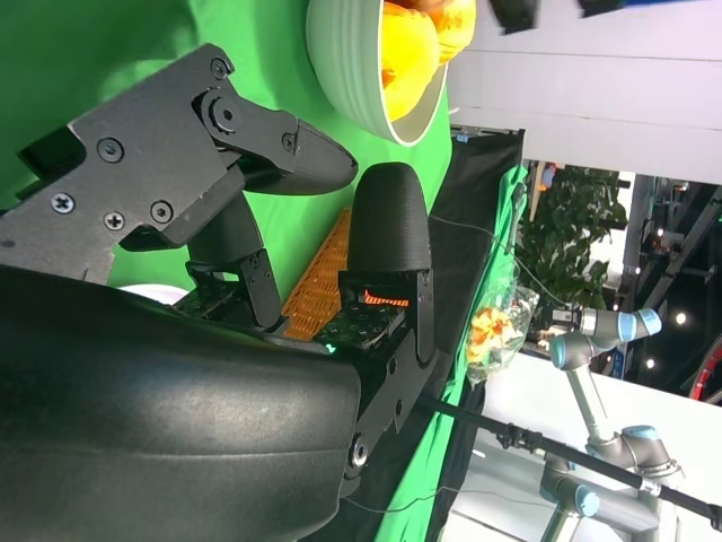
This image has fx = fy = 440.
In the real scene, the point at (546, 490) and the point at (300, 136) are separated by 1.53m, point to point.
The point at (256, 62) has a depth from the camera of 0.34m.
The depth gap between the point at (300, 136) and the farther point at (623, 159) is 2.35m.
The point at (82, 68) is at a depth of 0.23m.
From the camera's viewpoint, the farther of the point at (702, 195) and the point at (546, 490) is the point at (702, 195).
